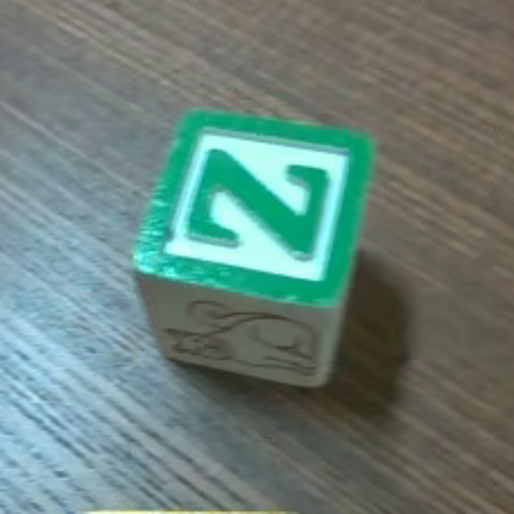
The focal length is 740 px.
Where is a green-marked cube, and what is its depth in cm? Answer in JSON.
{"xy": [245, 245], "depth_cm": 10.7}
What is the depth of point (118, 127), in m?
0.158
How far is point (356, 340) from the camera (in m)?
0.132
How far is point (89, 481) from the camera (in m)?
0.125
